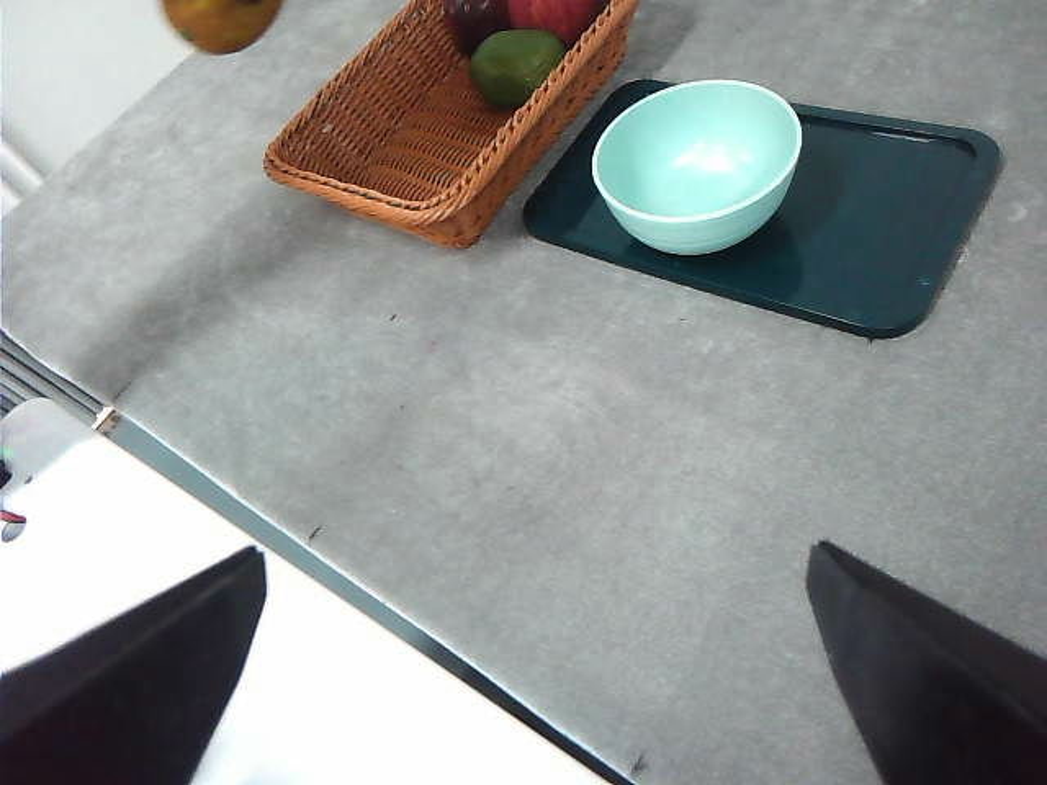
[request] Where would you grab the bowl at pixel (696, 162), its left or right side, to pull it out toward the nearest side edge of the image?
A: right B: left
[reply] A
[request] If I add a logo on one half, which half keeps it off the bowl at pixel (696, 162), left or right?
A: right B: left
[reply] B
